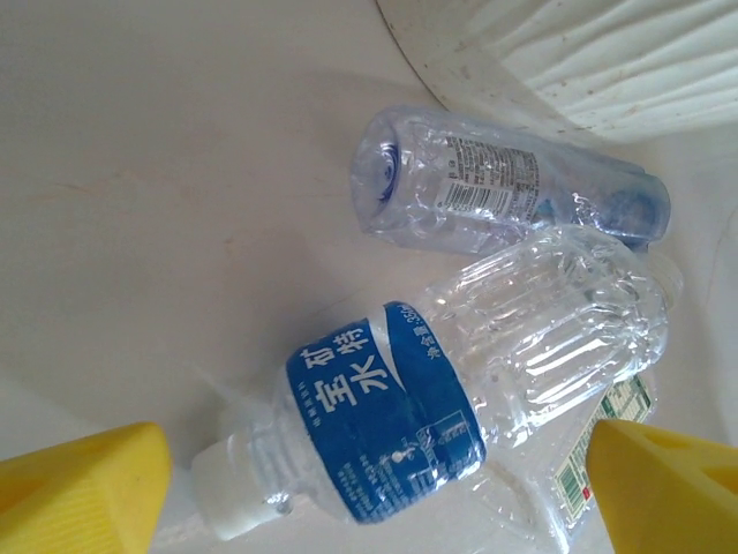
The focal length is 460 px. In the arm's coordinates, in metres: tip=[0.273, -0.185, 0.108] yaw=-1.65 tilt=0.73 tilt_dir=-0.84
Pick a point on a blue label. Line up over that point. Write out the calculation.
Blue label: pixel (388, 414)
Spot straight below the gripper: (299, 406)
Error right in the image ~ 0.021 m
Error up in the image ~ -0.002 m
Image right, in the arm's axes = (cos(yaw), sin(yaw)) = (cos(-1.65), sin(-1.65)) = (-0.079, -0.997)
Image up, in the arm's axes = (-sin(yaw), cos(yaw)) = (0.997, -0.079)
Move = error right * image right + error up * image up = 0.021 * (-0.079, -0.997) + (-0.002) * (0.997, -0.079) = (-0.004, -0.021) m
Target = tip + move = (0.273, -0.185) + (-0.004, -0.021) = (0.269, -0.206) m
Distance to move = sqrt((-0.004)**2 + (-0.021)**2) = 0.021 m
Lined up before the move (within 0.02 m)? 0.021 >= 0.02, so no
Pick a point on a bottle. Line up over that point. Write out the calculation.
Bottle: pixel (446, 181)
Spot straight below the gripper: (299, 406)
Error right in the image ~ 0.051 m
Error up in the image ~ 0.070 m
Image right, in the arm's axes = (cos(yaw), sin(yaw)) = (cos(-1.65), sin(-1.65)) = (-0.079, -0.997)
Image up, in the arm's axes = (-sin(yaw), cos(yaw)) = (0.997, -0.079)
Move = error right * image right + error up * image up = 0.051 * (-0.079, -0.997) + 0.070 * (0.997, -0.079) = (0.066, -0.056) m
Target = tip + move = (0.273, -0.185) + (0.066, -0.056) = (0.339, -0.241) m
Distance to move = sqrt(0.066**2 + (-0.056)**2) = 0.087 m
Lined up before the move (within 0.02 m)? 0.087 >= 0.02, so no
